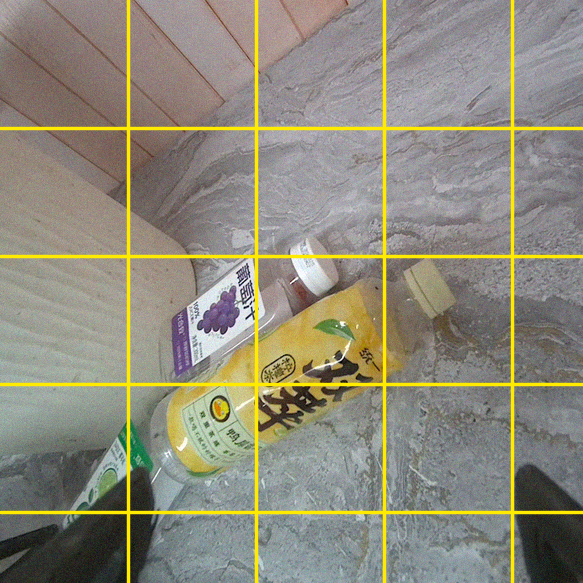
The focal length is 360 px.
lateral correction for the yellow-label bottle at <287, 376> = Left by 0.023 m.
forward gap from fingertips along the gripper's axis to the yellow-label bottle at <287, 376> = 0.101 m.
